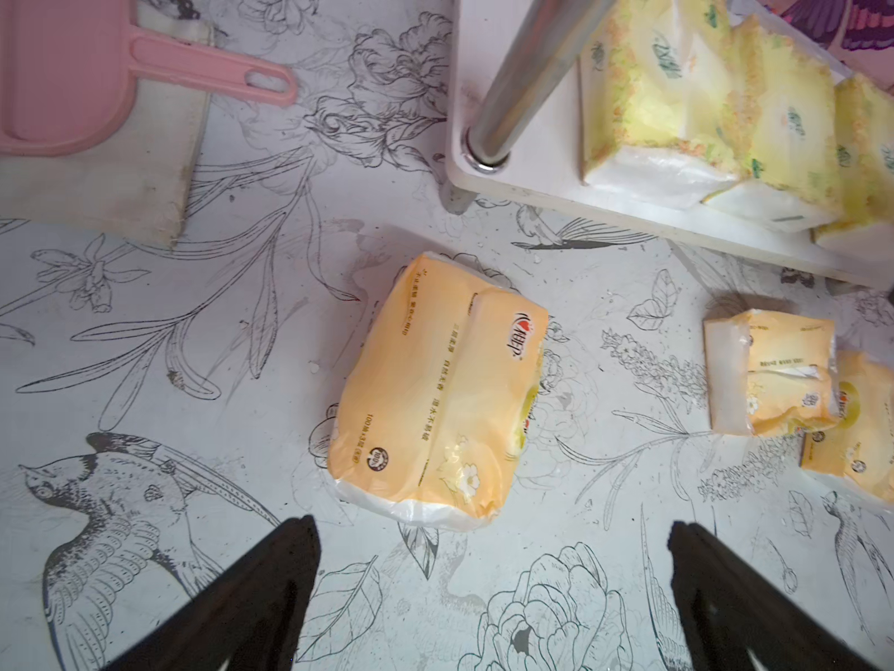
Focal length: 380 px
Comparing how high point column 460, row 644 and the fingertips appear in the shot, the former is lower.
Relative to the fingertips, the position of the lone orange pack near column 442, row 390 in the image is higher.
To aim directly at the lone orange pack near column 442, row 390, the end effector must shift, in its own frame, down.
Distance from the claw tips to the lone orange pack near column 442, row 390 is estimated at 11.8 centimeters.
